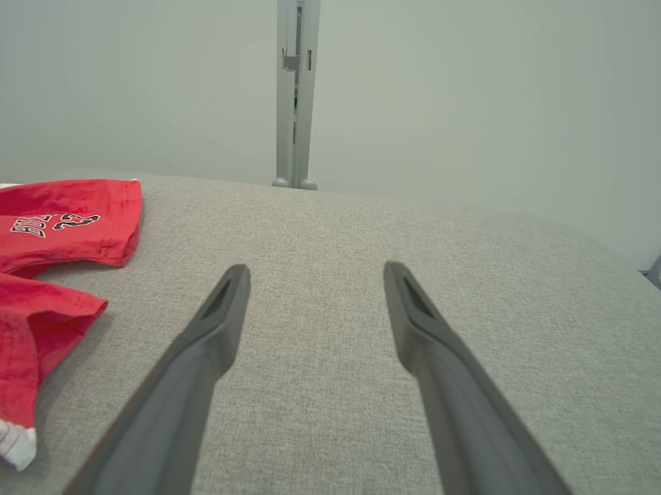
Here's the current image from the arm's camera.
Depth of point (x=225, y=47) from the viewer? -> 24.9in.
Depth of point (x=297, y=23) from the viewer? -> 24.3in.
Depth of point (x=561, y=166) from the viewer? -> 30.5in.
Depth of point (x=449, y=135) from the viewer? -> 28.9in.
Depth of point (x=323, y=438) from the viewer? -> 7.1in.
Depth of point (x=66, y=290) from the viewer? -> 8.2in.
